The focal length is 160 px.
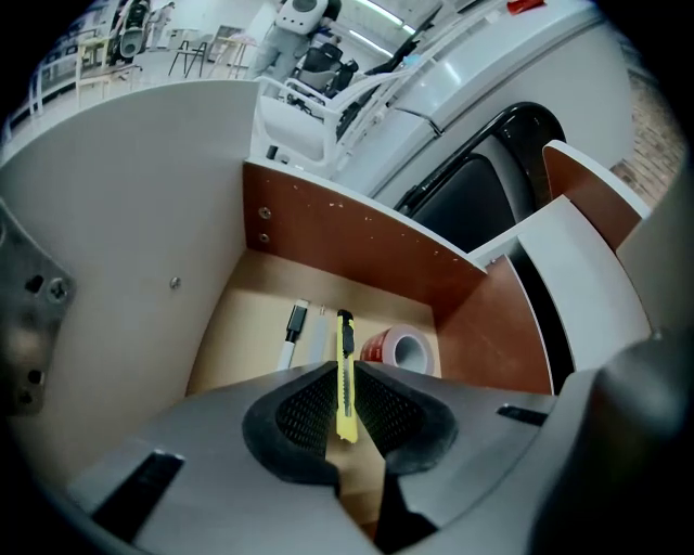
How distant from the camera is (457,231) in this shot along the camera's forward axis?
14.76 inches

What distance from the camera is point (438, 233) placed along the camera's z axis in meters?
0.381

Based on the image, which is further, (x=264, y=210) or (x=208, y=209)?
(x=264, y=210)

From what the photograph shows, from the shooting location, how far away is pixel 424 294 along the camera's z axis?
8.50 inches

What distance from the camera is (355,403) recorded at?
0.097 m

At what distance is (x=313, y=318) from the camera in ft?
0.524

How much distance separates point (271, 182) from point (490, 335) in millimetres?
265

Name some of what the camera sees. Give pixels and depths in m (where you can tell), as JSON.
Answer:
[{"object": "red tape roll", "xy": [400, 350], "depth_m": 0.162}, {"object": "open drawer", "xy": [358, 255], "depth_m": 0.166}, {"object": "cable plug", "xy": [295, 326]}]

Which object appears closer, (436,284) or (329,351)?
(329,351)

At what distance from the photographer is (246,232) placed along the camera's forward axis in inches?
5.76

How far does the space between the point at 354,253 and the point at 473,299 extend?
0.549ft

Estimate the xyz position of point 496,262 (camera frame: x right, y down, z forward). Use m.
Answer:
(0.186, -0.021, 0.159)

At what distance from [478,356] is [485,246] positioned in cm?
13.4

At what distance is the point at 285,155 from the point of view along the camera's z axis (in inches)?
23.69

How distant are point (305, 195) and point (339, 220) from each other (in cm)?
3.5

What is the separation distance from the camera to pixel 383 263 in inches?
6.81

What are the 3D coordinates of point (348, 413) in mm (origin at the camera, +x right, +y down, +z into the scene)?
(2, 88, 90)

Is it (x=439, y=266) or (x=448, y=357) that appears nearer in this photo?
(x=439, y=266)
